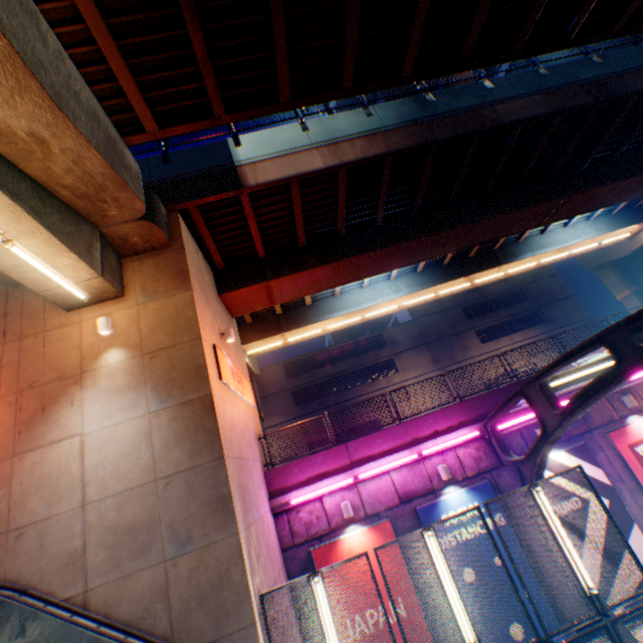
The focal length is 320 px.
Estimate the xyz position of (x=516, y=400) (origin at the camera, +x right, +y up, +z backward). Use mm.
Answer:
(5242, -2116, -8625)

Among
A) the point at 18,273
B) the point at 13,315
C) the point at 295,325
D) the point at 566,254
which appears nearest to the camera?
the point at 18,273

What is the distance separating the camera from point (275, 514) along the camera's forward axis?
10.3 metres

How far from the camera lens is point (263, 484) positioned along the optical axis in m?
10.3

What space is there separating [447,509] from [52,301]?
1281 centimetres

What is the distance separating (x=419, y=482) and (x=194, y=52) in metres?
13.3

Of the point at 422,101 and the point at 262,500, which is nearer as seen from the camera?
the point at 262,500

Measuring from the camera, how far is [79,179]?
679 centimetres

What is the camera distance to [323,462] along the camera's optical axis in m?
11.0

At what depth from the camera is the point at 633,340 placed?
5.20m

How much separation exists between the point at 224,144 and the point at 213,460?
1040 cm

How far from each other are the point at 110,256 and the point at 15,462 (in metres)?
5.23

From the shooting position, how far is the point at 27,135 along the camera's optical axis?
5527mm

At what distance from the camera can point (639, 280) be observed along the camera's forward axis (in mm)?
24344

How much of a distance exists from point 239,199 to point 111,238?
4251 millimetres

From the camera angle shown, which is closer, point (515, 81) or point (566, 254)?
point (515, 81)

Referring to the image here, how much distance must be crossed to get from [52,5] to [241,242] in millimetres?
7792

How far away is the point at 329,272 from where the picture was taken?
14.0 meters

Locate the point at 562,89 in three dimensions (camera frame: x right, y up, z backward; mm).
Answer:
(9414, 9060, -12578)

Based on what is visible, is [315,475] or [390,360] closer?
[315,475]

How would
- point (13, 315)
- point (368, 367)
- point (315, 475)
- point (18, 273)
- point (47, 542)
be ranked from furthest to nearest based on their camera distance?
point (368, 367) → point (315, 475) → point (13, 315) → point (18, 273) → point (47, 542)

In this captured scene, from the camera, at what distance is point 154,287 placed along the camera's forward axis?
8984 mm

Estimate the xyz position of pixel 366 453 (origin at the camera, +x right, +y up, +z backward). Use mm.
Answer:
(1543, -4559, -11094)
